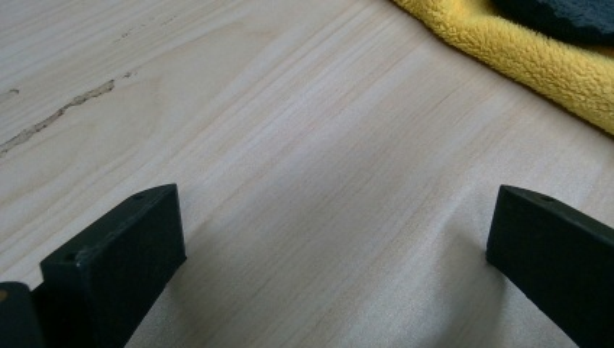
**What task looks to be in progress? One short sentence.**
It's not clear, but the gripper is open and holding nothing, possibly about to handle some fabric.

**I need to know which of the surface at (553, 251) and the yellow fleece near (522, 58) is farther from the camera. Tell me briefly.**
I think the yellow fleece near (522, 58).

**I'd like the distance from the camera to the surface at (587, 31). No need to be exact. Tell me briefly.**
Close to 12 cm.

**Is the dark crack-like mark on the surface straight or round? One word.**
Straight

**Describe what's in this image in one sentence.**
Two dark gripper fingers are open over a light wood-grain surface, with a fuzzy yellow cloth and a dark item on it at the top right.

